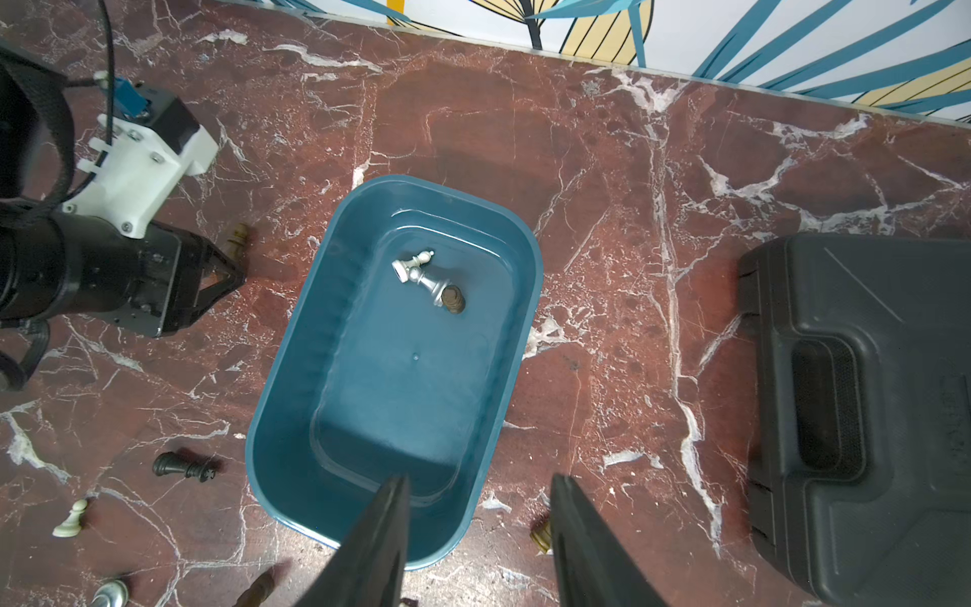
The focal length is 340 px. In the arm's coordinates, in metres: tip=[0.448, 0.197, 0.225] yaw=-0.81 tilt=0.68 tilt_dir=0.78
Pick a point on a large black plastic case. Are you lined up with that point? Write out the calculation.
Large black plastic case: at (866, 420)
Spot straight below the gripper: (481, 417)
Error right in the image ≈ 0.260 m
Error up in the image ≈ 0.006 m
Image right, in the arm's axes = (cos(yaw), sin(yaw)) = (cos(-0.81), sin(-0.81)) = (0.689, -0.724)
Image up, in the arm's axes = (-sin(yaw), cos(yaw)) = (0.724, 0.689)
Move = error right × image right + error up × image up = 0.260 × (0.689, -0.724) + 0.006 × (0.724, 0.689) = (0.183, -0.184) m
New position = tip + move = (0.448, 0.197) + (0.183, -0.184) = (0.631, 0.013) m
Length of the move = √(0.183² + (-0.184)²) = 0.260 m
Lined up (within 0.02 m)? 0.260 ≥ 0.02, so no
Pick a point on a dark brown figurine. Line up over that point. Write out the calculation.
Dark brown figurine: at (453, 300)
Spot straight below the gripper: (481, 417)
Error right in the image ≈ -0.024 m
Error up in the image ≈ 0.091 m
Image right, in the arm's axes = (cos(yaw), sin(yaw)) = (cos(-0.81), sin(-0.81)) = (0.689, -0.724)
Image up, in the arm's axes = (-sin(yaw), cos(yaw)) = (0.724, 0.689)
Move = error right × image right + error up × image up = -0.024 × (0.689, -0.724) + 0.091 × (0.724, 0.689) = (0.049, 0.080) m
New position = tip + move = (0.448, 0.197) + (0.049, 0.080) = (0.497, 0.277) m
Length of the move = √(0.049² + 0.080²) = 0.094 m
Already lined up (within 0.02 m)? 0.094 ≥ 0.02, so no
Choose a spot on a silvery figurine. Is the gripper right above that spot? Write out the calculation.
Silvery figurine: at (428, 284)
Spot straight below the gripper: (481, 417)
Error right in the image ≈ -0.049 m
Error up in the image ≈ 0.108 m
Image right, in the arm's axes = (cos(yaw), sin(yaw)) = (cos(-0.81), sin(-0.81)) = (0.689, -0.724)
Image up, in the arm's axes = (-sin(yaw), cos(yaw)) = (0.724, 0.689)
Move = error right × image right + error up × image up = -0.049 × (0.689, -0.724) + 0.108 × (0.724, 0.689) = (0.044, 0.110) m
New position = tip + move = (0.448, 0.197) + (0.044, 0.110) = (0.492, 0.307) m
Length of the move = √(0.044² + 0.110²) = 0.118 m
Lined up (within 0.02 m)? 0.118 ≥ 0.02, so no
